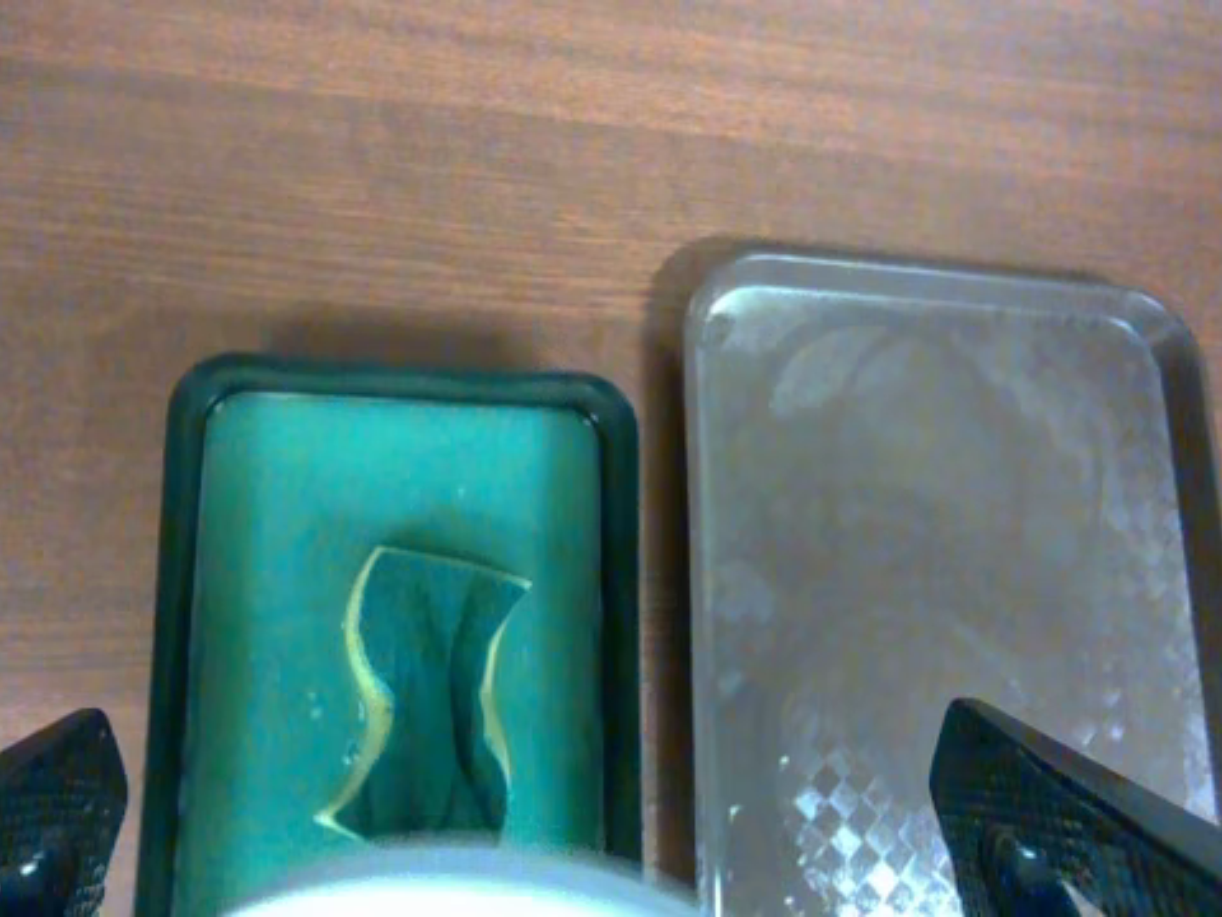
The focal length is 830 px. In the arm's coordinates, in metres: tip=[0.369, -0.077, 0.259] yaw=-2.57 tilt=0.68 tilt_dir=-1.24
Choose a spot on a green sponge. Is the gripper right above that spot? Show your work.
Green sponge: pixel (418, 686)
Where the gripper would land: (415, 662)
Error right in the image ≈ 0.002 m
Error up in the image ≈ -0.008 m
Image right, in the arm's axes = (cos(yaw), sin(yaw)) = (cos(-2.57), sin(-2.57)) = (-0.841, -0.541)
Image up, in the arm's axes = (-sin(yaw), cos(yaw)) = (0.541, -0.841)
Move = error right × image right + error up × image up = 0.002 × (-0.841, -0.541) + (-0.008) × (0.541, -0.841) = (-0.006, 0.006) m
New position = tip + move = (0.369, -0.077) + (-0.006, 0.006) = (0.363, -0.071) m
Distance to move = √((-0.006)² + 0.006²) = 0.008 m
Lined up (within 0.02 m)? 0.008 < 0.02, so yes
